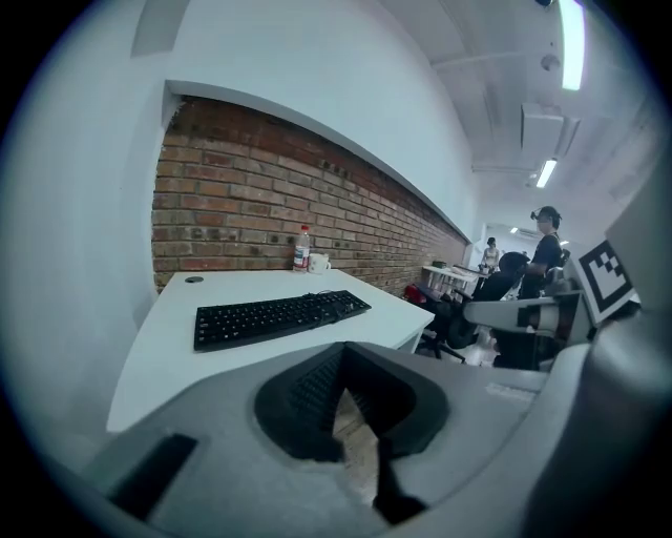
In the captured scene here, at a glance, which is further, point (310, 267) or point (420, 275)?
point (420, 275)

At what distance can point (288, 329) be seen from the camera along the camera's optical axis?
30.0cm

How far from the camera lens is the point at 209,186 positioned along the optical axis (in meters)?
0.456

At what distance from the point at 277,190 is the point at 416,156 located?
1.007 meters

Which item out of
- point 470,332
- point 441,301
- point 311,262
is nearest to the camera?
point 311,262

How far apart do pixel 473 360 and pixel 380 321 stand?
1.923 meters

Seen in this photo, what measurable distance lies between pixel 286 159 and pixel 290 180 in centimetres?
9.7

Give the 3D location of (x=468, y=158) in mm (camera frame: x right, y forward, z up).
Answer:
(2210, 1955, 1883)

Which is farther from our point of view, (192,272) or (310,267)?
(310,267)

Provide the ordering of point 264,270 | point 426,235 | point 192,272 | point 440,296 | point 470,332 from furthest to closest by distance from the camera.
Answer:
point 426,235, point 440,296, point 470,332, point 264,270, point 192,272

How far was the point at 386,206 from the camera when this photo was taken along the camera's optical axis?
3.618ft

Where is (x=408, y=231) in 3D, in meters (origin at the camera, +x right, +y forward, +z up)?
(0.645, 1.401, 0.336)

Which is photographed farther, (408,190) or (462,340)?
(408,190)

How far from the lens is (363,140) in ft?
2.124

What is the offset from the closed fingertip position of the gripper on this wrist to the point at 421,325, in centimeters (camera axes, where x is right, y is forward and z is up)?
(23.9, 32.7, -12.2)

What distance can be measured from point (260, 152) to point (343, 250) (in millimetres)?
661

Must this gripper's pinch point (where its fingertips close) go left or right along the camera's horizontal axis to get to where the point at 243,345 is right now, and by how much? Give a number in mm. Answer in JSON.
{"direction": "left", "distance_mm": 183}

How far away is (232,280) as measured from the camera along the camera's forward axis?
0.514 meters

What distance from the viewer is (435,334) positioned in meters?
1.417

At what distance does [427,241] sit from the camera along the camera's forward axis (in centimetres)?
174.3

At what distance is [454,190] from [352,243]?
171.3 cm

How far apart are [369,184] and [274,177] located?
0.594 meters

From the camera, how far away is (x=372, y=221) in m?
1.045

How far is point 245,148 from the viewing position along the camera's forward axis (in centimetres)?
48.8

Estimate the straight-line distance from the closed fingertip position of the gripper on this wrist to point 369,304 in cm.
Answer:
43.6

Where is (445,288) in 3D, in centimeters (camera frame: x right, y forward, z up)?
(146.2, 195.9, -29.0)

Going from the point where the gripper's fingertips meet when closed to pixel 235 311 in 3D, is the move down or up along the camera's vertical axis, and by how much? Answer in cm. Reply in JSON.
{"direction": "down", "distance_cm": 4.2}
